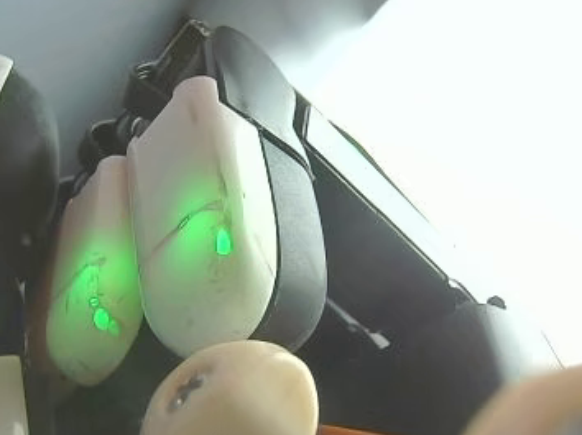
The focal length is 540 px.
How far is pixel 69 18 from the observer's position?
1.257 feet

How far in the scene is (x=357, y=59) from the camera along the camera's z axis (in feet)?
1.45

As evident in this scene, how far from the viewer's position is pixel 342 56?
433 mm

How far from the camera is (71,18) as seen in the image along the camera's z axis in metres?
0.39

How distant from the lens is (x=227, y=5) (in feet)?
1.52

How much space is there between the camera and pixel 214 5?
0.47 m

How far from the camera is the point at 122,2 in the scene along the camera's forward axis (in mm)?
413
